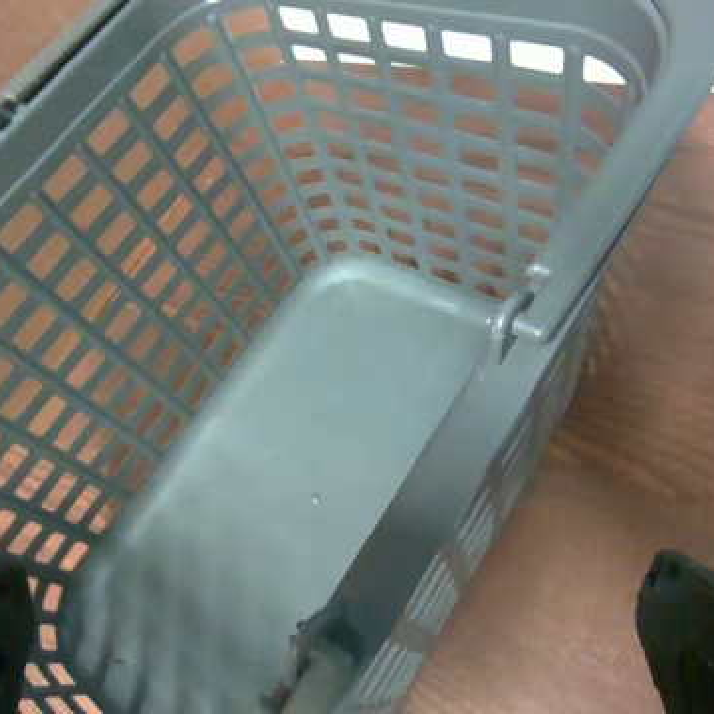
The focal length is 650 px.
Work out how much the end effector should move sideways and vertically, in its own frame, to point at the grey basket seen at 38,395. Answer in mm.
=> Go 174 mm to the left and 115 mm down.
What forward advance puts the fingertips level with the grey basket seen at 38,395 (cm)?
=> 26.0 cm or so.
